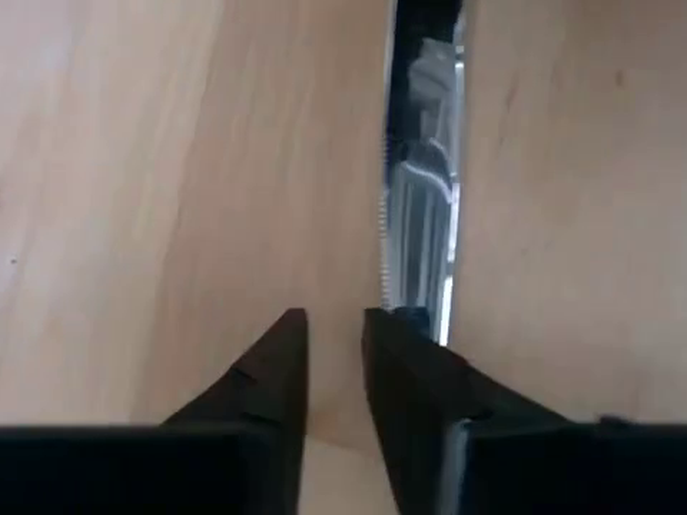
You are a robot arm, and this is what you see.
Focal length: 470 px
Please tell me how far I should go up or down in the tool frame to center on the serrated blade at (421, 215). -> Move 0.9 in up.
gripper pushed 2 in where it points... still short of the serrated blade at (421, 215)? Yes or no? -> No.
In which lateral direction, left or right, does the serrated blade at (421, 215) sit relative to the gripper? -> Looks like right.
